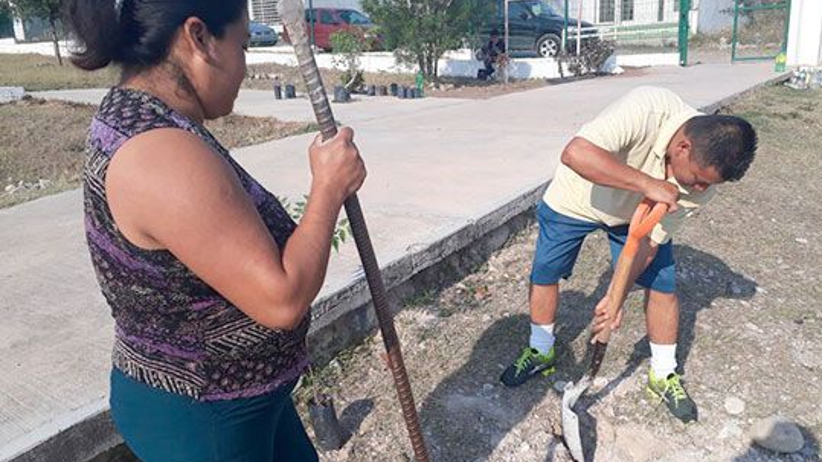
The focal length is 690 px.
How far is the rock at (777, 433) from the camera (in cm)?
264.6
